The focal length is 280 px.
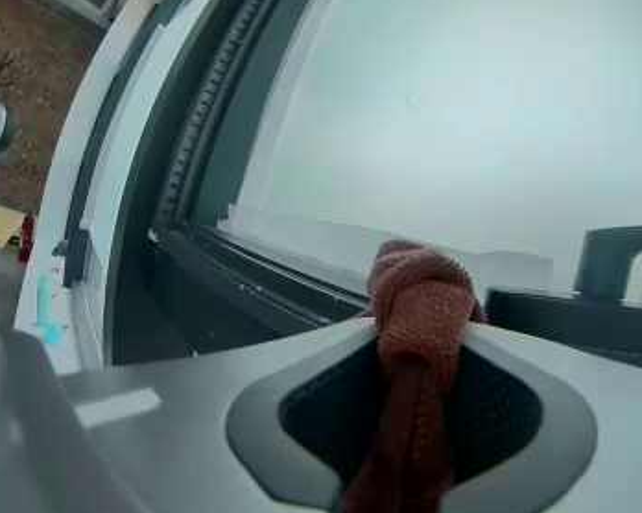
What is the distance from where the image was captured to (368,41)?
0.251 m

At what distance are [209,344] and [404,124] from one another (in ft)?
0.836

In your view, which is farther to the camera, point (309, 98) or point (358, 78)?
point (309, 98)

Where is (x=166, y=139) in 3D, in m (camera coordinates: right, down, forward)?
(-0.198, -0.131, 0.330)

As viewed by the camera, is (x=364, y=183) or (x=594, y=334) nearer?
(x=594, y=334)

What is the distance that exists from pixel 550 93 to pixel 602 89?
0.039 metres

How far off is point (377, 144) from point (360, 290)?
0.131m

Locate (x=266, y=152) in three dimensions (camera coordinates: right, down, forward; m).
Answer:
(-0.073, -0.126, 0.345)

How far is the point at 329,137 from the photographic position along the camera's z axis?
273 millimetres

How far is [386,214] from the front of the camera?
220mm

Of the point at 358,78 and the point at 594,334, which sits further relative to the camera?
the point at 358,78

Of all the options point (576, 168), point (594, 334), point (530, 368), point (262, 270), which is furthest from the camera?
point (262, 270)

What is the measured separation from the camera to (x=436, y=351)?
78 millimetres

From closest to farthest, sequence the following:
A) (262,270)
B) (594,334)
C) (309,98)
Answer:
1. (594,334)
2. (262,270)
3. (309,98)

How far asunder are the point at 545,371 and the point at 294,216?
0.868 feet

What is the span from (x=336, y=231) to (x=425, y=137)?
0.114 metres

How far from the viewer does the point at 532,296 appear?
114 millimetres

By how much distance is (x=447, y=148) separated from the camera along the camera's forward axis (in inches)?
7.28

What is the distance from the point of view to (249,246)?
28.9cm

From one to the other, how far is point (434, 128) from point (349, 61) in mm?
150

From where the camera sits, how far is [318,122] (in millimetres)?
287

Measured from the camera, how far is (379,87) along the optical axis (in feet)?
0.770

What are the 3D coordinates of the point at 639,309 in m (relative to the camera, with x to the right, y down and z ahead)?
(0.139, 0.036, 0.076)
